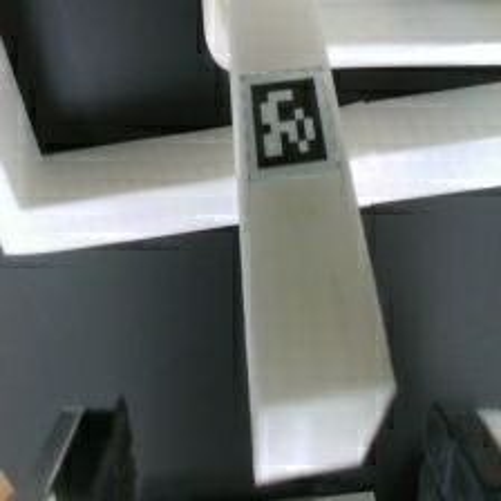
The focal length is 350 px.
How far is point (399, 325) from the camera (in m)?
0.306
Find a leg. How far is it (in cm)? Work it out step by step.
Position in the image: (303, 291)
Edges: (239, 243), (364, 235)
Apparent size = sqrt((364 - 239)^2 + (243 - 235)^2) = 125 px
Actual size ≈ 3.2 cm
Depth = focal length * actual size / apparent size = 350 * 3.2 / 125 = 9.0 cm
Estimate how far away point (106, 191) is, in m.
0.207
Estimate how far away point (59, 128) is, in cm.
22.0
